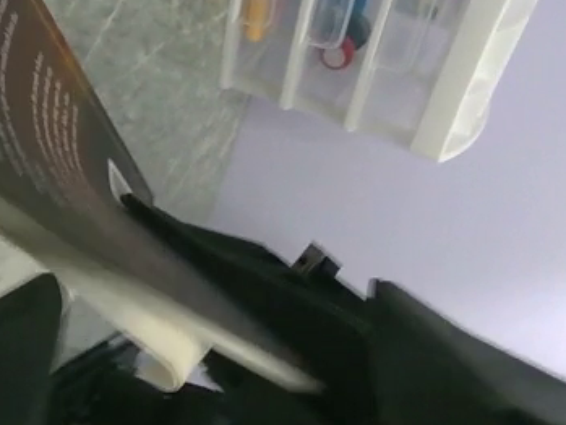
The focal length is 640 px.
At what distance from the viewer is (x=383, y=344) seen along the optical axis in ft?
0.444

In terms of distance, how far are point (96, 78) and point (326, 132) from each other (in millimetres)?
481

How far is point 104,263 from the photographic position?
0.459 feet

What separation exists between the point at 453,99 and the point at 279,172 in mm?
322

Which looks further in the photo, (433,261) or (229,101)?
(433,261)

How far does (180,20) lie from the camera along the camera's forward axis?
477 mm

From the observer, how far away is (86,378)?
53.6cm

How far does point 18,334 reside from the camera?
11.5cm

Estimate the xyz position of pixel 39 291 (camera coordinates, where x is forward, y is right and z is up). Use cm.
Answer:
(12.8, -5.0, -1.6)

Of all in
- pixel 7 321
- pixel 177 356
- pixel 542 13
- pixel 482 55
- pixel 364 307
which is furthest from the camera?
pixel 542 13

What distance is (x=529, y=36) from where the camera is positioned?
0.790 meters

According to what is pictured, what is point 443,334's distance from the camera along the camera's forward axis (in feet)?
0.353

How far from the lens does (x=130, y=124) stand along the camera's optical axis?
1.501ft

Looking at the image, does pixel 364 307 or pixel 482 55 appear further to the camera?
pixel 482 55

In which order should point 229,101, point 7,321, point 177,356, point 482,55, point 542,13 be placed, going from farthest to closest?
point 542,13 > point 229,101 > point 482,55 > point 177,356 > point 7,321

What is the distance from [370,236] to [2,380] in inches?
29.23

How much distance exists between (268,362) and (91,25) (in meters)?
0.239

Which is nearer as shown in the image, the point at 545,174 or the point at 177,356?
the point at 177,356

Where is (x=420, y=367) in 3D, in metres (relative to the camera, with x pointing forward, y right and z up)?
(0.107, 0.023, -0.026)

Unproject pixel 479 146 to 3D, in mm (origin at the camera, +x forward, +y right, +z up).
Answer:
(806, 243, 82)

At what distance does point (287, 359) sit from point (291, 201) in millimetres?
632

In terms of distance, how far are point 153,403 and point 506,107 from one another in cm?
54.7

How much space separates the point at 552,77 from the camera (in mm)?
788
